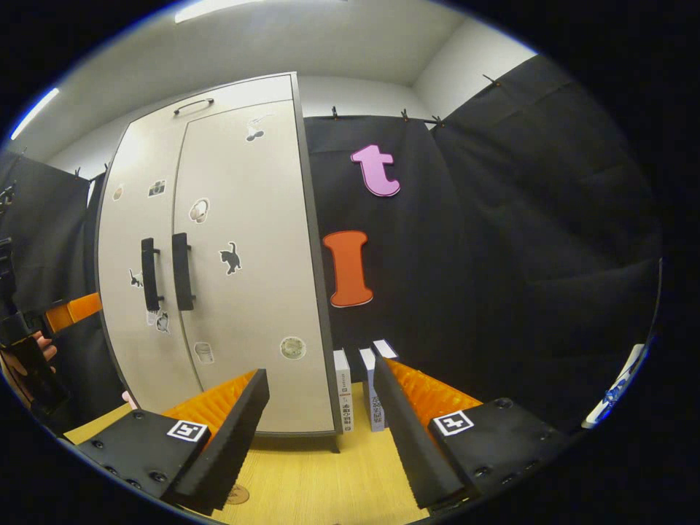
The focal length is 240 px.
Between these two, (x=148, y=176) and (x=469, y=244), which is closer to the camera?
(x=148, y=176)

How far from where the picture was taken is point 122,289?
32.0 cm

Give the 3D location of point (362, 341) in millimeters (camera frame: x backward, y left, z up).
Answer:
(-962, -64, -388)

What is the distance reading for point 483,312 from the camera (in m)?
0.968

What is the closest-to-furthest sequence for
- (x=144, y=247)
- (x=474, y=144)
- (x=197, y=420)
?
1. (x=197, y=420)
2. (x=144, y=247)
3. (x=474, y=144)

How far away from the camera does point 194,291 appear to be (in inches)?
13.45

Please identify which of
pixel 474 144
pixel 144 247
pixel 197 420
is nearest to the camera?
pixel 197 420

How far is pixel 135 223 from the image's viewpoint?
331mm

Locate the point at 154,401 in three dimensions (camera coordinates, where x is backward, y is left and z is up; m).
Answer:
(-0.313, 0.454, -0.389)

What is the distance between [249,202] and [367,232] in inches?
24.95

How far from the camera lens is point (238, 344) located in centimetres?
35.3

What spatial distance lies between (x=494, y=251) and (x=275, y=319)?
0.950 metres

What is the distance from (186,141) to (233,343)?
1.616 ft

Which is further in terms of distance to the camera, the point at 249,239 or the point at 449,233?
the point at 449,233

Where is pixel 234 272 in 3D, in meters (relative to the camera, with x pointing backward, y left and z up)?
(-0.357, 0.193, -0.018)

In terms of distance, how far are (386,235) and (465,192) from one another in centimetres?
48.0

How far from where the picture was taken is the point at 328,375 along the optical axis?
384 millimetres

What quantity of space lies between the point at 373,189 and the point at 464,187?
0.455 meters

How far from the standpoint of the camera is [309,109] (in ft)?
3.360

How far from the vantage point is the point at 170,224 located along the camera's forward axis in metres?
0.342

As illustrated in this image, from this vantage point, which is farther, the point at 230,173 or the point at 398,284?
the point at 398,284

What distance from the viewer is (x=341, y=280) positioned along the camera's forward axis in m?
0.923

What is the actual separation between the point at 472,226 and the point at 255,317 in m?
1.011
